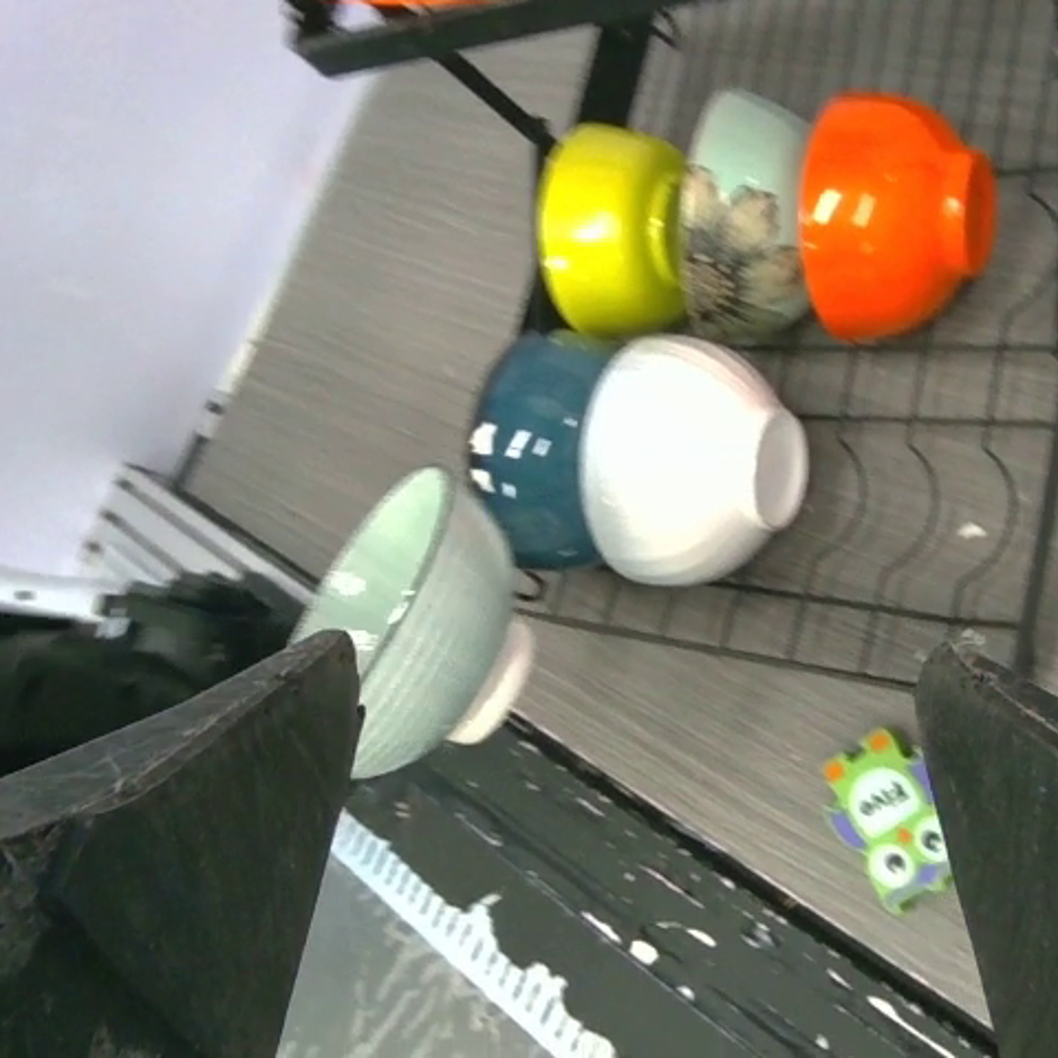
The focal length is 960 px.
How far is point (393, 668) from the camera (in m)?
0.278
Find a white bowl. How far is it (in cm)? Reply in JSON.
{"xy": [695, 441], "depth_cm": 39.8}
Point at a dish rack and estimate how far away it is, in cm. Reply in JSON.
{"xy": [902, 567], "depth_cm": 45.6}
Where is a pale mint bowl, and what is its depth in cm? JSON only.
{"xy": [415, 594], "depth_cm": 28.0}
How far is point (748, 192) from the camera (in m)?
0.410
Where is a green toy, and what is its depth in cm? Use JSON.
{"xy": [882, 814], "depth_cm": 41.6}
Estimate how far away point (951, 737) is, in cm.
13.1
